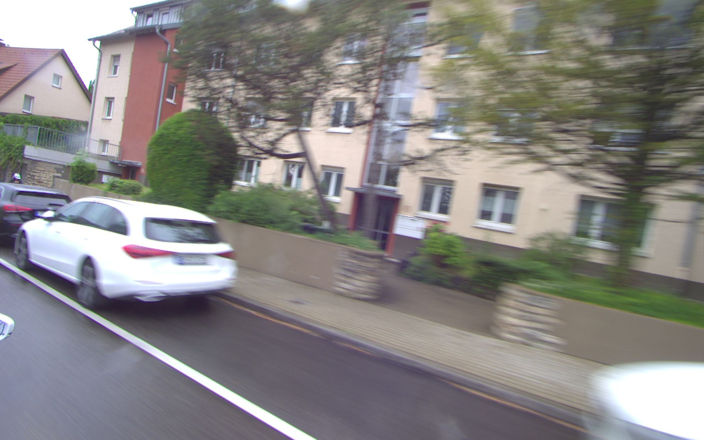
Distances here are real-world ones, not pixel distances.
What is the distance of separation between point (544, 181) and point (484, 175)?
1.79 m

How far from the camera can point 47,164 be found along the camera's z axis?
17215 mm

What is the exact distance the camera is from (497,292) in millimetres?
9130

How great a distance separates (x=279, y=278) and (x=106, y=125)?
23.9 metres

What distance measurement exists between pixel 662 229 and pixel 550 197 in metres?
2.82

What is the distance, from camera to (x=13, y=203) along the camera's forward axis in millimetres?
8214

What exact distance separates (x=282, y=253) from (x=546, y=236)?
8075mm

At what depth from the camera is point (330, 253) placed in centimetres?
723

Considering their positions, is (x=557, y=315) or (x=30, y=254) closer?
(x=557, y=315)

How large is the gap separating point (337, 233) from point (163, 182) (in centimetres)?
593

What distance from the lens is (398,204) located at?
13.6m

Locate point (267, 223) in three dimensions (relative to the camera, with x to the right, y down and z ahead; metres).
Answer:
(-2.06, -0.14, 8.60)

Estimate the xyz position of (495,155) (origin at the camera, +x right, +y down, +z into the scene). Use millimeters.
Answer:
(2572, -1301, 6546)

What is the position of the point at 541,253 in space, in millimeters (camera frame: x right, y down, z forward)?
(5114, 615, 9878)

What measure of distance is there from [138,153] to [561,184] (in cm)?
2030

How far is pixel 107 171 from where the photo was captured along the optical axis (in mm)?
19846

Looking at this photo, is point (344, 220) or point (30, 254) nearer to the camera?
point (30, 254)

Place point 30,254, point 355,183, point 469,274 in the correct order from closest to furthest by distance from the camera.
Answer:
1. point 30,254
2. point 469,274
3. point 355,183

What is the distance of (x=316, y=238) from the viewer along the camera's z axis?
7.81m

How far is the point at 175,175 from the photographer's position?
10079mm

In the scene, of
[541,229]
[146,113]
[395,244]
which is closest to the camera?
[541,229]

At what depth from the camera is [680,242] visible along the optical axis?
969 cm

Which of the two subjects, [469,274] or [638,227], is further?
[469,274]
